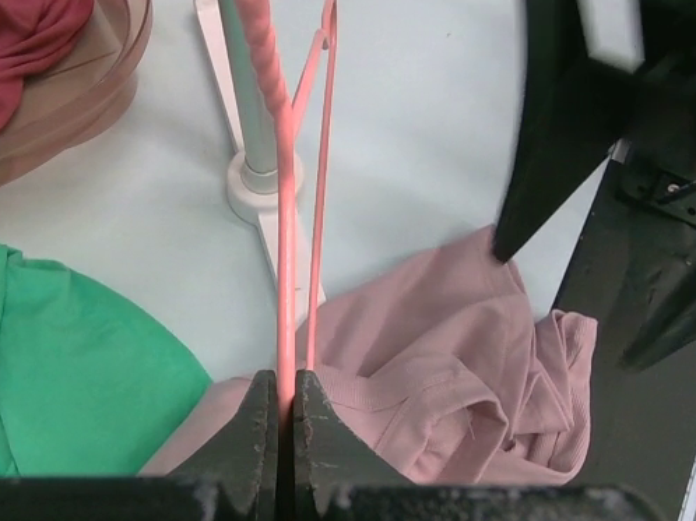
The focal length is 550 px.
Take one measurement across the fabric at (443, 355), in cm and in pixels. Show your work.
Real size ≈ 18.5 cm
Opposite edges: (318, 353), (590, 358)
Size in the image = √((590 - 318)² + (358 - 353)²) = 272 px
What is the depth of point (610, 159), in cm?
43.3
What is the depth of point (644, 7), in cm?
19.5
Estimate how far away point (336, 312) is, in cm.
36.3
